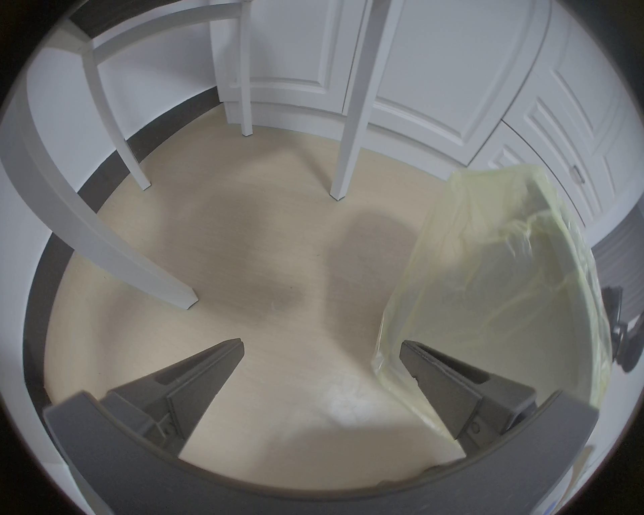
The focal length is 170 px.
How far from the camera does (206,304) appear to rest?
0.227 m

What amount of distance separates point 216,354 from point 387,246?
0.311m

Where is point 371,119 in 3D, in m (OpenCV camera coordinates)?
(0.135, -0.374, 0.381)

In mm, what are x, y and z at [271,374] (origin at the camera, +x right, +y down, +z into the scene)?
(-66, 154, 200)

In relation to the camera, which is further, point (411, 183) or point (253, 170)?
point (411, 183)

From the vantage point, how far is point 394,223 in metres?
0.347

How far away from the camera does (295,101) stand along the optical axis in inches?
14.82

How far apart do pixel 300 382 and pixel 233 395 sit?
93 mm

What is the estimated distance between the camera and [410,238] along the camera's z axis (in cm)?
33.6

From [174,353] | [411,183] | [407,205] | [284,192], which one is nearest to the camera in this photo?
[174,353]

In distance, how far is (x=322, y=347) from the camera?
0.737 ft

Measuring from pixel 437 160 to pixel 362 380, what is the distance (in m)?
0.594

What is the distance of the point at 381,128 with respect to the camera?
40.3cm

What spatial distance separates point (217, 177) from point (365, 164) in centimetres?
38.0

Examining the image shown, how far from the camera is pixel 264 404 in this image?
7.05 inches

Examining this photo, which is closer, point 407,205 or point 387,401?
point 387,401

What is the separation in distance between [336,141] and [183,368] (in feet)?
1.929

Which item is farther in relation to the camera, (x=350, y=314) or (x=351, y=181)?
(x=351, y=181)

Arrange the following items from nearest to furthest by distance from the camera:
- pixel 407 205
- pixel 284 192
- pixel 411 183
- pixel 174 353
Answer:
pixel 174 353
pixel 284 192
pixel 407 205
pixel 411 183

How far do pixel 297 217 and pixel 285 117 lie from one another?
0.378m

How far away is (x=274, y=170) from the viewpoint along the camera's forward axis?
0.371 metres

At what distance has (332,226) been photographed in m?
0.319

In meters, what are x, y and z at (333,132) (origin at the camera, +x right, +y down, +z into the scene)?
(0.035, -0.379, 0.453)
